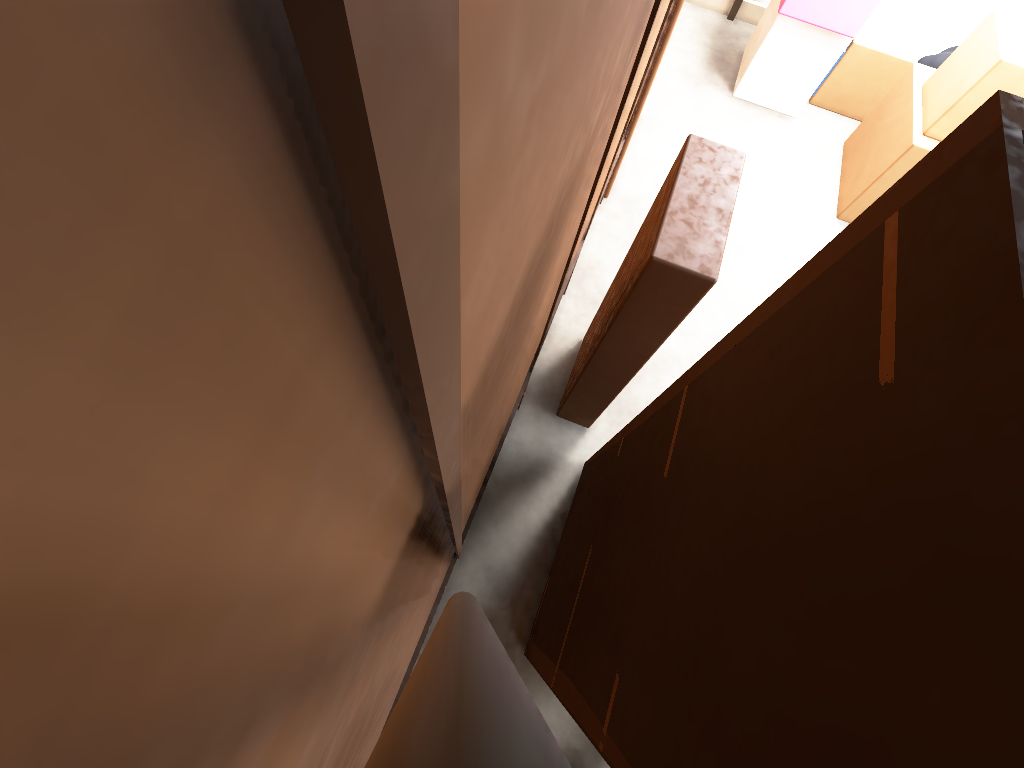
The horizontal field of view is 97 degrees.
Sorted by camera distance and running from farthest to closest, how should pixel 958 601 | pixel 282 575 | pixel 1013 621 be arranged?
1. pixel 958 601
2. pixel 1013 621
3. pixel 282 575

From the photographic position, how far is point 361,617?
0.988ft

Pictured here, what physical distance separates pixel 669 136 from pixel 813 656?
3469 mm

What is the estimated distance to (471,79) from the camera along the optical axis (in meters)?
0.136

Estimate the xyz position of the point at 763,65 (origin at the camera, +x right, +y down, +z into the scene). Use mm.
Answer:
(1761, -2230, 3167)

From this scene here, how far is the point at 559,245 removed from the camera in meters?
0.809

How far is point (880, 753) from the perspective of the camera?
0.357 meters

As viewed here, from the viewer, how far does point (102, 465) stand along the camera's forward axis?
62 millimetres

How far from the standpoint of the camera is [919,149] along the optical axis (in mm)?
2505

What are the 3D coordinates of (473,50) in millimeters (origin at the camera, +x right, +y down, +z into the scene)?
(-11, -95, 129)

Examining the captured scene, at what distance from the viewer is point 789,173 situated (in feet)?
10.325

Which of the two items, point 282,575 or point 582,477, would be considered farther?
point 582,477

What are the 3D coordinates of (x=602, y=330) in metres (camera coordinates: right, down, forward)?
(0.319, -0.188, 1.592)

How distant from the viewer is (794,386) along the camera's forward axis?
0.673m

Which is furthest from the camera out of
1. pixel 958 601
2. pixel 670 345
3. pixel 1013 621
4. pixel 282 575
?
pixel 670 345

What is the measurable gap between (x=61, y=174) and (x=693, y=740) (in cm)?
77.9

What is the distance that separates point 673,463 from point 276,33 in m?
1.077

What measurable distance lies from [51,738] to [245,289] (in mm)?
78

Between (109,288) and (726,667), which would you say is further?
(726,667)

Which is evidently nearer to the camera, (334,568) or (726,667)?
(334,568)

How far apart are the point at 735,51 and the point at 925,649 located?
4.611 metres

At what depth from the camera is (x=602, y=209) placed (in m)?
2.843
